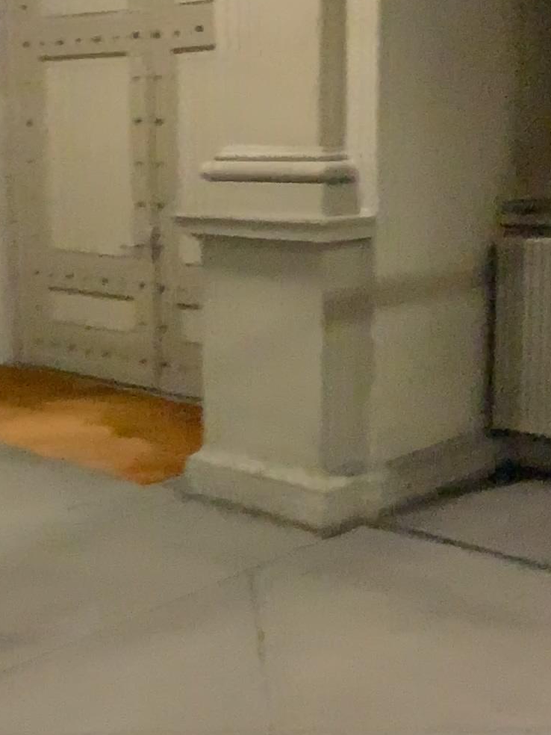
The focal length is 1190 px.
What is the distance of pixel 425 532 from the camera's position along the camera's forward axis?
4998mm

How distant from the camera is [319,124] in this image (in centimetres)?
492

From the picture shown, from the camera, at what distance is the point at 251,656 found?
3845 mm

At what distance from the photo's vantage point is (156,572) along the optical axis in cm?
454

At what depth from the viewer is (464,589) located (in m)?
4.41

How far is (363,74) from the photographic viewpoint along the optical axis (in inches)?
190

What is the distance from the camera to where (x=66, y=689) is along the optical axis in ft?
11.8

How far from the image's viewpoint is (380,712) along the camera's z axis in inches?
137
